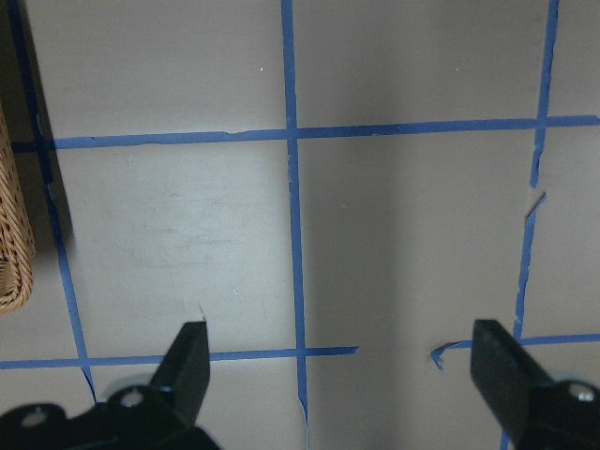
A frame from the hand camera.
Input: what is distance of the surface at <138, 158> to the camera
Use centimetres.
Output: About 42 cm
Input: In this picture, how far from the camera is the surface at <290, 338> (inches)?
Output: About 19 in
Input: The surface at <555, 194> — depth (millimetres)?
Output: About 437 mm
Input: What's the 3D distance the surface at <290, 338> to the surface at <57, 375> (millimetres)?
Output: About 261 mm
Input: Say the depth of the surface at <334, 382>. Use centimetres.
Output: About 50 cm
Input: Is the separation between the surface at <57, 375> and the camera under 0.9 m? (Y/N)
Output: Y
